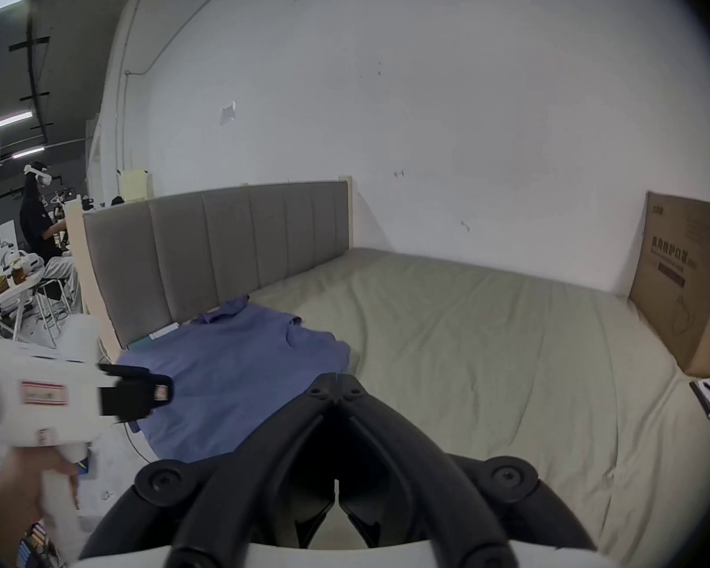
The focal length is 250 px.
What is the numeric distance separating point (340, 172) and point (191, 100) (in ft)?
6.608

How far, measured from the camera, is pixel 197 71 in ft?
4.905

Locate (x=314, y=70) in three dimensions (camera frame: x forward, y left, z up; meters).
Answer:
(1.076, 0.206, 1.233)

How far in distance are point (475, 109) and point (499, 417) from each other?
3.695 ft

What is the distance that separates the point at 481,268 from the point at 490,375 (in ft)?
2.290

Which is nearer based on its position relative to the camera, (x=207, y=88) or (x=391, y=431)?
(x=391, y=431)

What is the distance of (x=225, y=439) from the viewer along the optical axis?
288mm

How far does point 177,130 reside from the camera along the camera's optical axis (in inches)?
75.32

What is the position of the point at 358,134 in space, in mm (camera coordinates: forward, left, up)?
(1126, -30, 766)

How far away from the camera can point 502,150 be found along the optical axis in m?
0.848

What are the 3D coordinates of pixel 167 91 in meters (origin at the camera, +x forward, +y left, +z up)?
(1.840, 2.283, 2.401)

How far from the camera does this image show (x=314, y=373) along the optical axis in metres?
0.442

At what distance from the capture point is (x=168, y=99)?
187.2 centimetres

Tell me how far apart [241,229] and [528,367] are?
0.847m

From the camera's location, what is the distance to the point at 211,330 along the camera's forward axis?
20.89 inches

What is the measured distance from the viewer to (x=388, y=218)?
1.223 metres

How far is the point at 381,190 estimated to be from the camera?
3.893 ft

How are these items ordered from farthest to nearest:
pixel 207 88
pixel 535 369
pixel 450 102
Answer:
1. pixel 207 88
2. pixel 450 102
3. pixel 535 369

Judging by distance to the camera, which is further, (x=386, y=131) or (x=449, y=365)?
(x=386, y=131)

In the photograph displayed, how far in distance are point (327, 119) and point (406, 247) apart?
0.828m

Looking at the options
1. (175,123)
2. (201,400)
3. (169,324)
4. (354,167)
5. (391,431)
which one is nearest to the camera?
(391,431)

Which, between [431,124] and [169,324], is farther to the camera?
[431,124]

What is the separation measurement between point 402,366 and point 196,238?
0.603 metres
